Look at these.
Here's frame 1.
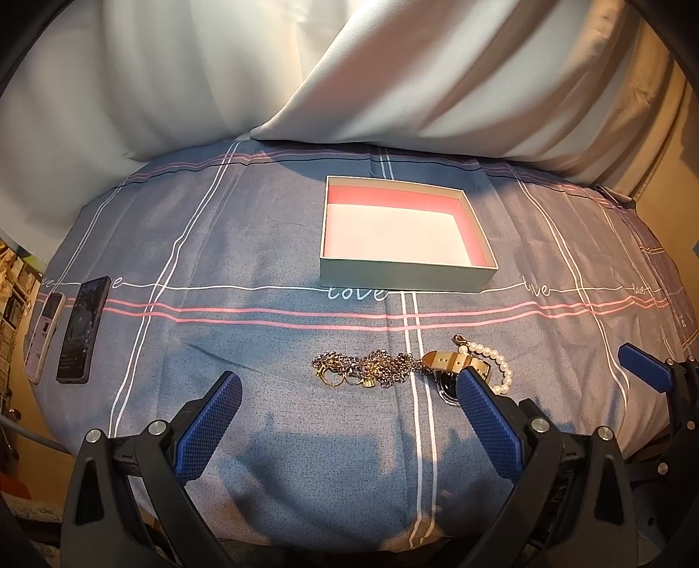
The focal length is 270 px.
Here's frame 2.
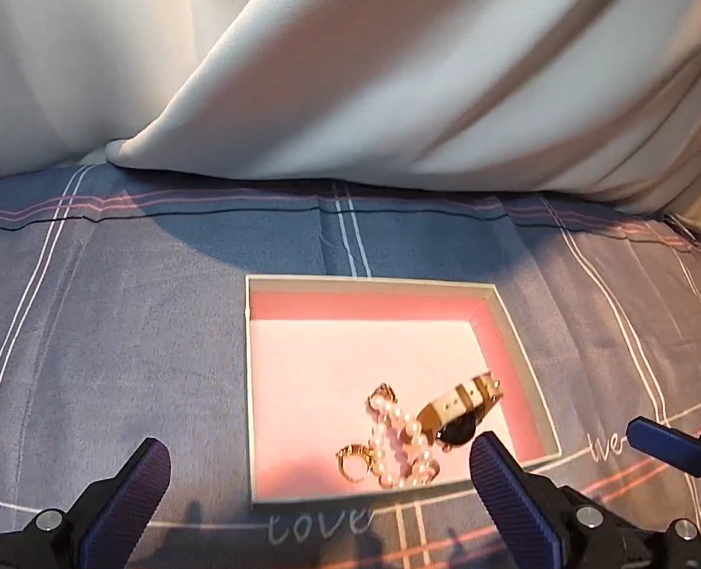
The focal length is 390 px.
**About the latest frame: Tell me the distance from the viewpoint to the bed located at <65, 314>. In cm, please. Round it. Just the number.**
26

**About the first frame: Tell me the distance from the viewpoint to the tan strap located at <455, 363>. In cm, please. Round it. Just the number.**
20

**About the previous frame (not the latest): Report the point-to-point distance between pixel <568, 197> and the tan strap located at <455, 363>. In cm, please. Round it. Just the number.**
60

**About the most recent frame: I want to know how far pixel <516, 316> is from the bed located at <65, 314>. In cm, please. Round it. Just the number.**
41

